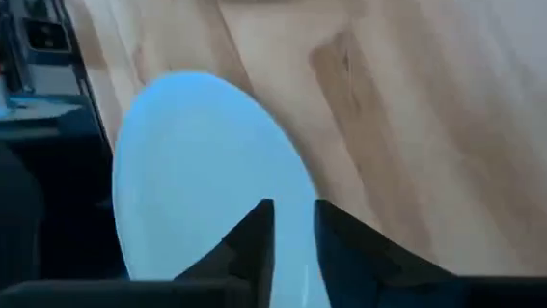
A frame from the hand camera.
Is pixel (388, 93) located more distant from the camera compared to pixel (478, 58)? Return a boolean.
True
Which is farther away in this picture, pixel (325, 212) or pixel (288, 5)?
Pixel (288, 5).
How far is pixel (478, 58) located from pixel (359, 184)? Report lengths in cm.
8.0 centimeters.
Which is nearer to us in this shot, pixel (65, 9) or pixel (380, 80)?
Pixel (380, 80).
Pixel (65, 9) to pixel (325, 212), how far? Report lengths in cm.
46.0 centimeters.
